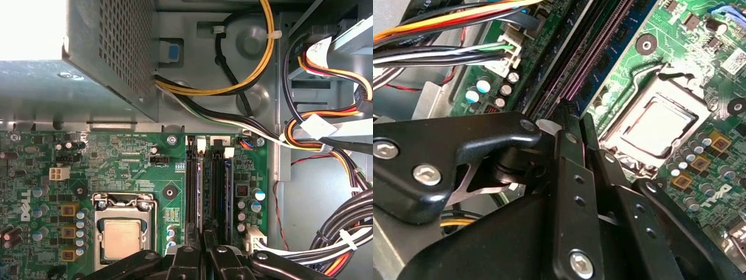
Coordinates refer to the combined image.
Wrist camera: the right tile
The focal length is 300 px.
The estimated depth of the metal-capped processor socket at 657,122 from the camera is 18.8 cm.
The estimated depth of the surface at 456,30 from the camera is 17.2 cm.
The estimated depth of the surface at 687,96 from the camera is 18.1 cm.
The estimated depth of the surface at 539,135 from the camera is 11.7 cm.
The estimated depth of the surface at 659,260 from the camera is 7.9 cm.
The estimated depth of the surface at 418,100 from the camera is 18.5 cm.
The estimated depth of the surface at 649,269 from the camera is 7.5 cm.
